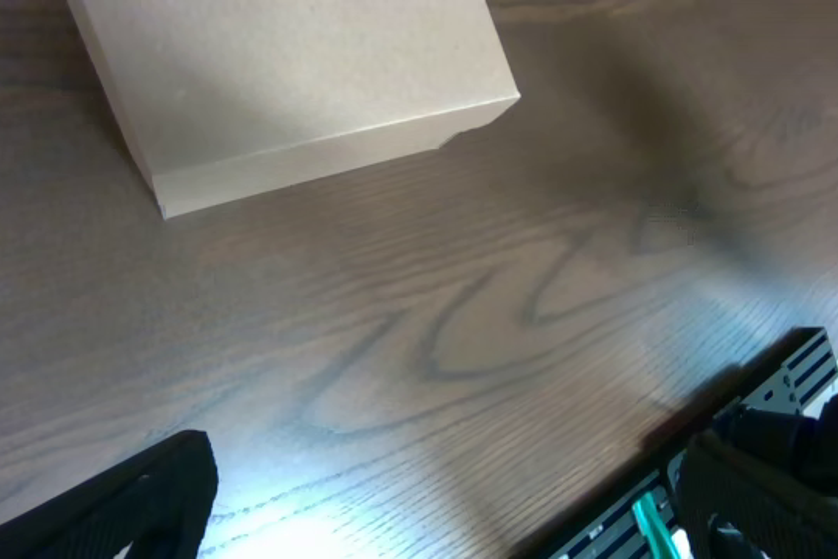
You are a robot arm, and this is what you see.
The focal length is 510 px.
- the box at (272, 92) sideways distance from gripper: 76 millimetres to the left
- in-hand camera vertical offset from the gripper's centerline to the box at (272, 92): 49 millimetres up
